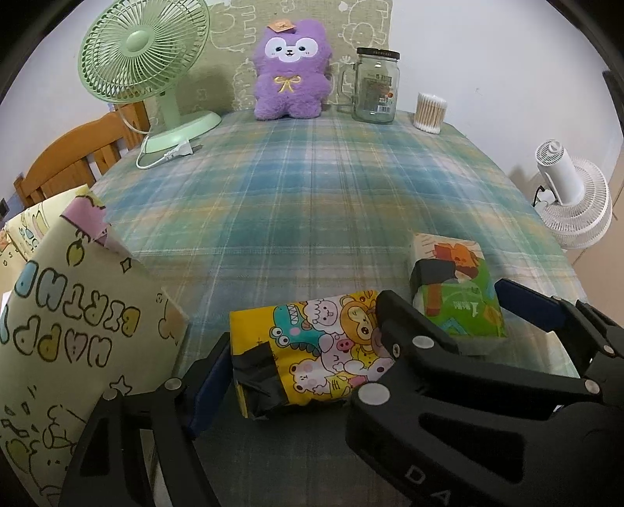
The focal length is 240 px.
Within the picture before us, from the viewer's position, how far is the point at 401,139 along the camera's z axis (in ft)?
0.984

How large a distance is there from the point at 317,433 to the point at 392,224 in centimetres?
15.4

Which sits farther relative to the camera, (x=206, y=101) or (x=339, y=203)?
(x=206, y=101)

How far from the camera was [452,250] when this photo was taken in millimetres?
128

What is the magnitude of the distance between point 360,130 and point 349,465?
15.26 inches

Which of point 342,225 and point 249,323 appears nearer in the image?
point 249,323

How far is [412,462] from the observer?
0.037 meters

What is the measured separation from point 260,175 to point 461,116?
514 mm

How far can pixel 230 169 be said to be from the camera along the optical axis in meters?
0.240

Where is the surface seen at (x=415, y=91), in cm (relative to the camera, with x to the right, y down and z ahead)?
(21.8, -39.1, 37.2)

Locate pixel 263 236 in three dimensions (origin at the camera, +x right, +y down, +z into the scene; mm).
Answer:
(-37, -26, 170)

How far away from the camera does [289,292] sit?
141mm

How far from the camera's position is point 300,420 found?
9.8cm

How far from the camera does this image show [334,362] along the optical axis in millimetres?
95

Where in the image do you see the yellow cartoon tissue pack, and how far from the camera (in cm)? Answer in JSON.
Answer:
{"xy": [312, 351], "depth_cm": 9.6}

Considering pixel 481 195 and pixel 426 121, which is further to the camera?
pixel 426 121

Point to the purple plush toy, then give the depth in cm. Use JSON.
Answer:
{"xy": [290, 70], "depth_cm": 28.5}

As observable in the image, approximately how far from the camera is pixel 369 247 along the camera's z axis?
0.163 meters

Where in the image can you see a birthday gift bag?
(58, 331)

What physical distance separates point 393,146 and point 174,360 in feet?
1.083

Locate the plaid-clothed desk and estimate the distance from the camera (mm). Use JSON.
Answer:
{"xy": [312, 202], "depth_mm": 195}
